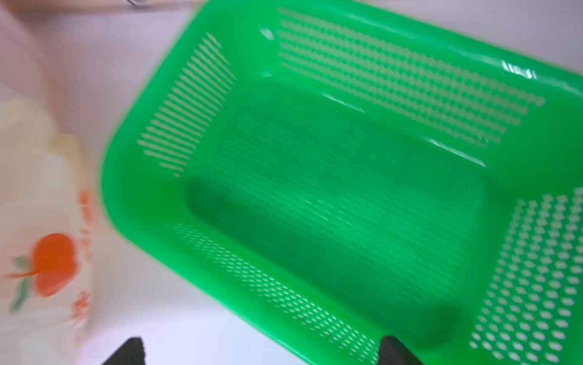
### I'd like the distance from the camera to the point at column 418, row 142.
33.2 centimeters

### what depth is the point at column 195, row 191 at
32.2 centimeters

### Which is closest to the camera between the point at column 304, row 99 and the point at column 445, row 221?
the point at column 445, row 221

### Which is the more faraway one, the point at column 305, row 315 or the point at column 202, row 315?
the point at column 202, row 315

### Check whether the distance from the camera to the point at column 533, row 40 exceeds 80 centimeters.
no

